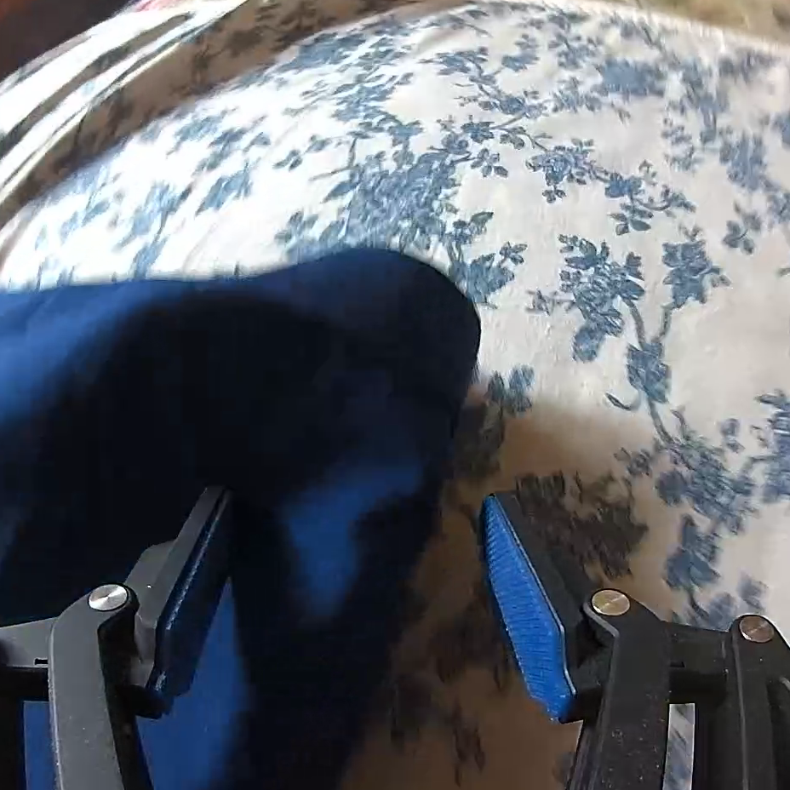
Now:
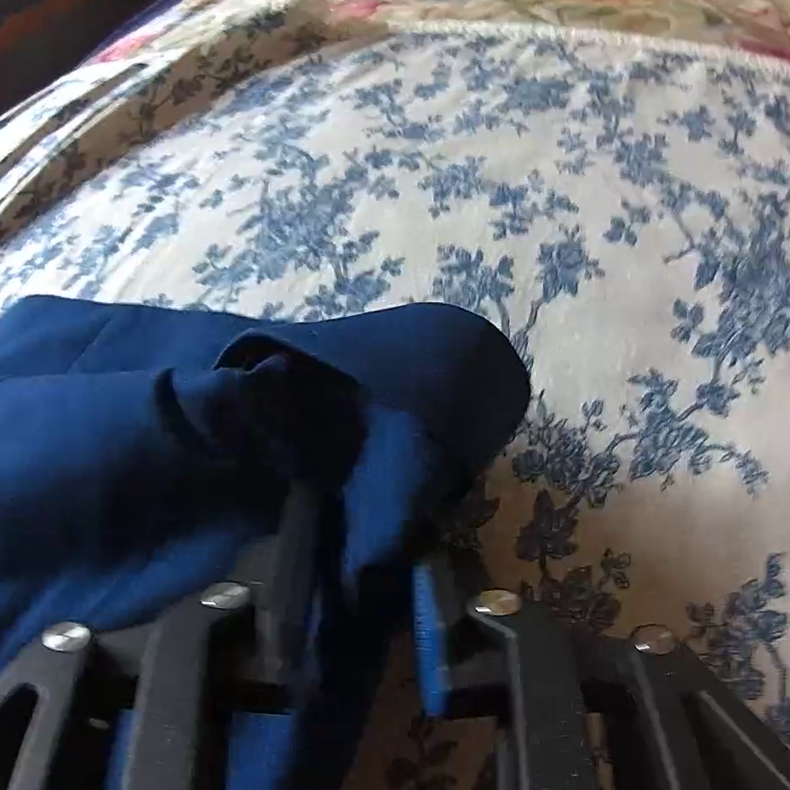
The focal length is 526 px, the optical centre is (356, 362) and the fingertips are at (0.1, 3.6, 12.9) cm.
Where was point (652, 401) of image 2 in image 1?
[780, 423]
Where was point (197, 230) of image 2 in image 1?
[274, 193]
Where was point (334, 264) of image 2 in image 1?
[445, 244]
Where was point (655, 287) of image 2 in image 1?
[774, 301]
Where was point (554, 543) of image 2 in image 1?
[698, 570]
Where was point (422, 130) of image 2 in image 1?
[520, 104]
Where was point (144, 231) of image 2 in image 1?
[209, 191]
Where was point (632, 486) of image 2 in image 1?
[764, 511]
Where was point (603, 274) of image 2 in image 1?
[727, 283]
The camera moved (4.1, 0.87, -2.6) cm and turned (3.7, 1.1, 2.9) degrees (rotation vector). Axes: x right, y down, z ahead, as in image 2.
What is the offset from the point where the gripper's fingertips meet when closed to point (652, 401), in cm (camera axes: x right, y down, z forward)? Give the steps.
Match in image 1: (780, 423)
Lens distortion: too large to triangulate
Depth by eye ~ 16.5 cm
Right of the camera ~ 10.5 cm
Down from the camera ~ 1.4 cm
From the fingertips = (right, down, depth) - fingertips = (10.5, 1.4, 16.5) - (0.1, 3.6, 12.9) = (10.4, -2.2, 3.6) cm
Between the fingers? no
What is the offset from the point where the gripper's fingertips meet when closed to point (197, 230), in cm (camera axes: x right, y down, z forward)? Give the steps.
Match in image 1: (274, 193)
Lens distortion: too large to triangulate
Depth by eye ~ 28.3 cm
Right of the camera ~ -9.1 cm
Down from the camera ~ -7.5 cm
From the fingertips = (right, down, depth) - fingertips = (-9.1, -7.5, 28.3) - (0.1, 3.6, 12.9) = (-9.2, -11.1, 15.4) cm
Between the fingers? no
